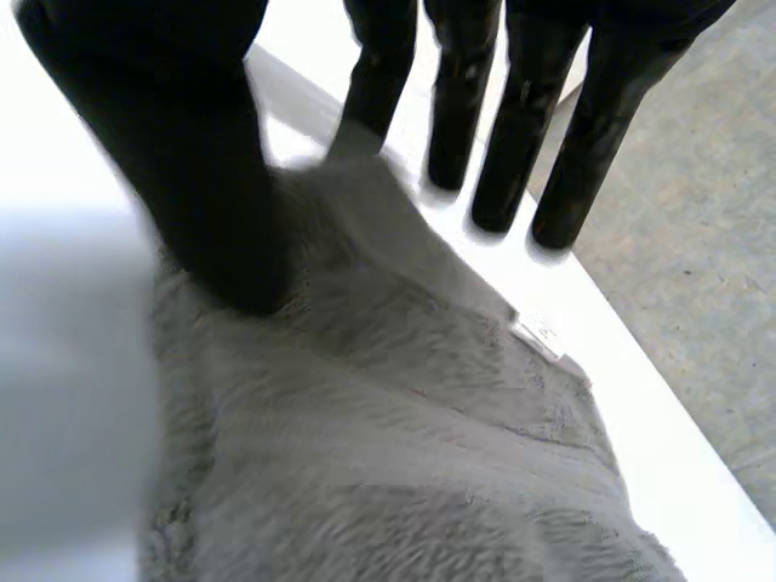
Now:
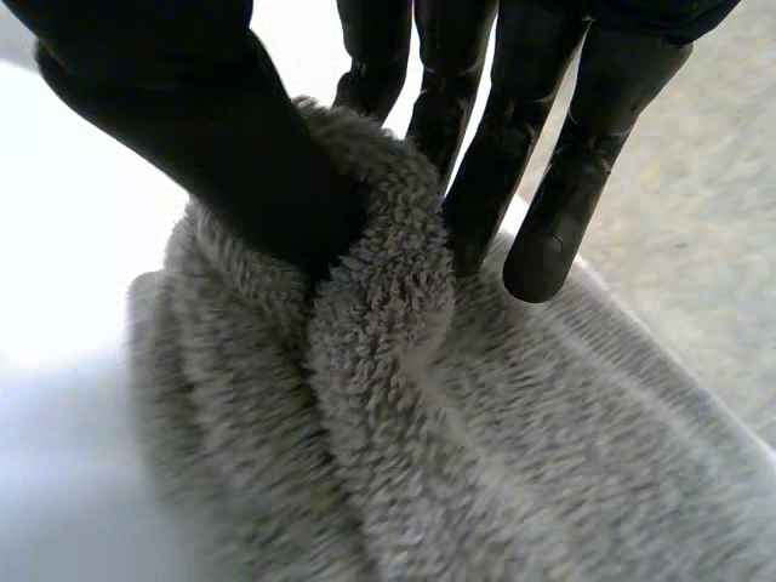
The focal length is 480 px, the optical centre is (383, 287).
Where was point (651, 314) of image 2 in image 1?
[645, 337]
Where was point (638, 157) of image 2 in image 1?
[661, 175]
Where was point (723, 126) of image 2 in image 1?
[754, 158]
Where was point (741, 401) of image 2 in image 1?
[718, 439]
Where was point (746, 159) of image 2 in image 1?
[771, 195]
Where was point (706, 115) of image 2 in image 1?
[739, 144]
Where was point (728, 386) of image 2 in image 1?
[708, 421]
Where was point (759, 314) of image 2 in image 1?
[754, 355]
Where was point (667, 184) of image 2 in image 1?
[685, 208]
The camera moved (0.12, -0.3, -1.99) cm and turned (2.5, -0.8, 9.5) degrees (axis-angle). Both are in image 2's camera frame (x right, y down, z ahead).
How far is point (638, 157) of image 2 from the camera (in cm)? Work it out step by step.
Same point in image 1: (661, 175)
Lens distortion: small
With the camera's turn undone = (661, 175) rotated by (-2.5, 0.8, -9.5) degrees = (646, 151)
Disparity in x = 646 − 638 = 8 px, too small to triangulate
Depth ≈ 67.4 cm
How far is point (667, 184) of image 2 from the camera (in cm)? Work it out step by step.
Same point in image 1: (685, 208)
Lens distortion: small
With the camera's turn undone = (685, 208) rotated by (-2.5, 0.8, -9.5) degrees = (676, 180)
Disparity in x = 676 − 667 = 9 px, too small to triangulate
Depth ≈ 63.8 cm
